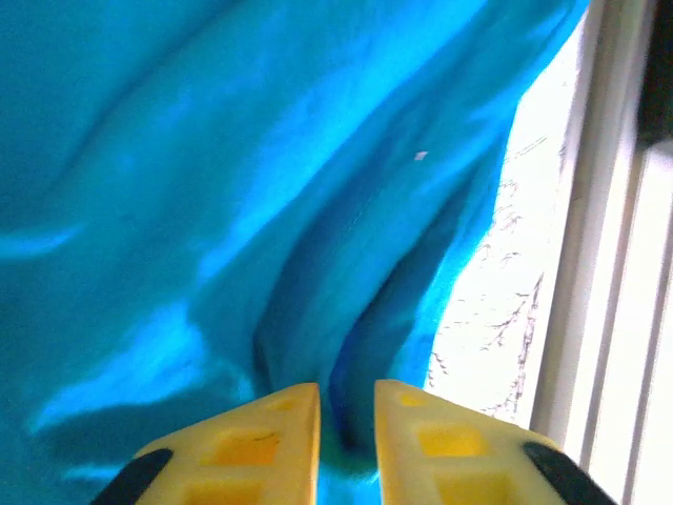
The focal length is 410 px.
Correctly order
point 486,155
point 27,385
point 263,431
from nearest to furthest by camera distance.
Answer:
1. point 263,431
2. point 27,385
3. point 486,155

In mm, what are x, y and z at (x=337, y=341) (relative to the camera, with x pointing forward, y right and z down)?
(112, -1, 24)

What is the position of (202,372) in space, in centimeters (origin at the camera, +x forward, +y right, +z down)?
(11.0, -3.7, 3.2)

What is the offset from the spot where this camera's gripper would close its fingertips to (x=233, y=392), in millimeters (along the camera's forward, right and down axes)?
(20, -31, 4)

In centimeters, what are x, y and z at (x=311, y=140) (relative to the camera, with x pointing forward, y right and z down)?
(10.5, -0.7, -2.9)

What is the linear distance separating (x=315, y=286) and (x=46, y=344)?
6.5cm

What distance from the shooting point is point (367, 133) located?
11.7cm

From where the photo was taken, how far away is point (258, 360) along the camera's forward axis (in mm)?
116

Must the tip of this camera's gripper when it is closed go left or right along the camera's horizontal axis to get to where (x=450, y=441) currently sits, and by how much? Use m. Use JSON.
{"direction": "right", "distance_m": 0.018}

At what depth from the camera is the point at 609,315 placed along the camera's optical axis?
17.9 centimetres

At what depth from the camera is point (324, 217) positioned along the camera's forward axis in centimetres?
11.6

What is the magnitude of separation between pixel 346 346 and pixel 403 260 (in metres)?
0.031

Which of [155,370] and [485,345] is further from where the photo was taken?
[485,345]

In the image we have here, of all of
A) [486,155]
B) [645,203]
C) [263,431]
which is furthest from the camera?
[645,203]

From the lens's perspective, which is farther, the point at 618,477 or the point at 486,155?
the point at 618,477

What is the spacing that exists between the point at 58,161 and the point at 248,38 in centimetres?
5.4

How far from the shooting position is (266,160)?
100 millimetres

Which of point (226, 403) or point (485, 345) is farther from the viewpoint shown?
point (485, 345)

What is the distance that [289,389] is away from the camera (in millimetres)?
86

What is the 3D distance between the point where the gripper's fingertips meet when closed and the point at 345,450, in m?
0.021

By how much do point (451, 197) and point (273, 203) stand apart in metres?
0.060

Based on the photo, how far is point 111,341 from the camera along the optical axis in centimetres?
9.6

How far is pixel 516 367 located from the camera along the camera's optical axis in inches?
6.49

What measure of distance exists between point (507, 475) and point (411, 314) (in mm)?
64

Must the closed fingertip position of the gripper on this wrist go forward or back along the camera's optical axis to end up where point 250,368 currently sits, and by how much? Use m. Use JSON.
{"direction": "forward", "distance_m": 0.022}

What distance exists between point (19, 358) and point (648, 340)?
238 mm

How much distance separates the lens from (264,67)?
0.101 meters
